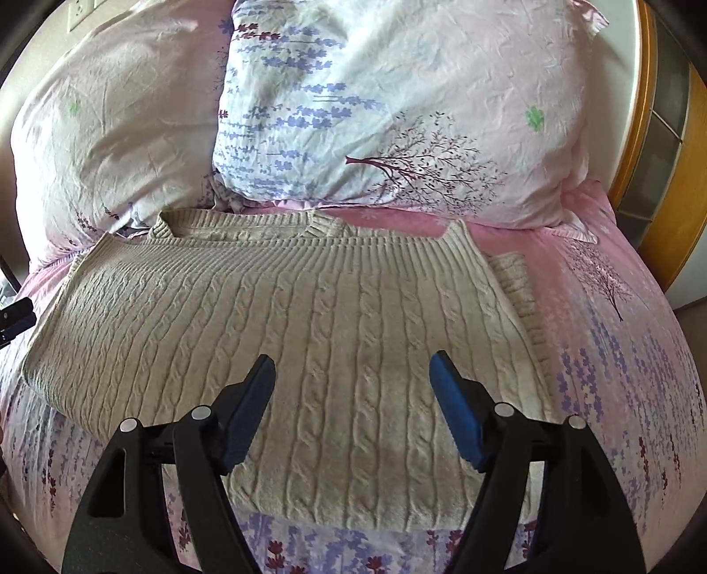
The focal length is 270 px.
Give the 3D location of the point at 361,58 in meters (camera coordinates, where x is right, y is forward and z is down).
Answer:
(0.007, 0.163, -0.187)

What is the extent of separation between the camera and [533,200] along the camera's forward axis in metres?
0.219

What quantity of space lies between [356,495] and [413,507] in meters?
0.029

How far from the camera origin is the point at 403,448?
0.117m

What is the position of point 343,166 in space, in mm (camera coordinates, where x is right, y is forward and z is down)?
(-8, 224, -106)

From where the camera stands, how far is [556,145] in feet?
0.595

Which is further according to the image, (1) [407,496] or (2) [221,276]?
(2) [221,276]

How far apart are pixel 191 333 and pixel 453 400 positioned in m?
0.157

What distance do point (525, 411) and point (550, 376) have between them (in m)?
0.063

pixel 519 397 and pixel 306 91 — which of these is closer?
pixel 519 397

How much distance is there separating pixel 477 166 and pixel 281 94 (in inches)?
7.23

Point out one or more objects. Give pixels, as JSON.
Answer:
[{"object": "bed", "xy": [619, 282]}, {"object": "beige cable-knit sweater", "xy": [287, 309]}]

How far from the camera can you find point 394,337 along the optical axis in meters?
0.158

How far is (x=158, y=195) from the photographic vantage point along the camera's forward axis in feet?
0.783

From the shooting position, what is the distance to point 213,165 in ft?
0.817

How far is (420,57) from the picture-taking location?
15.7 cm

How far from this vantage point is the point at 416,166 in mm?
217
